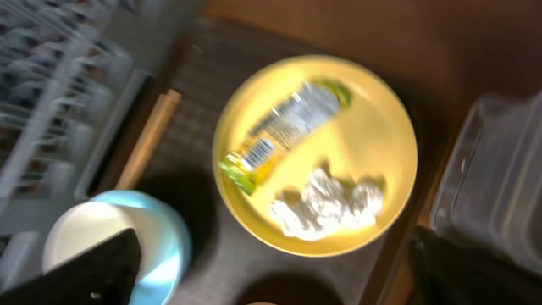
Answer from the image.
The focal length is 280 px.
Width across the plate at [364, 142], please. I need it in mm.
191mm
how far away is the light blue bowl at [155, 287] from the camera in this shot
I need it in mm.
245mm
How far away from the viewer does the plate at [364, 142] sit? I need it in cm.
27cm
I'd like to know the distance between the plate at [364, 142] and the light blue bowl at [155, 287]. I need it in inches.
9in
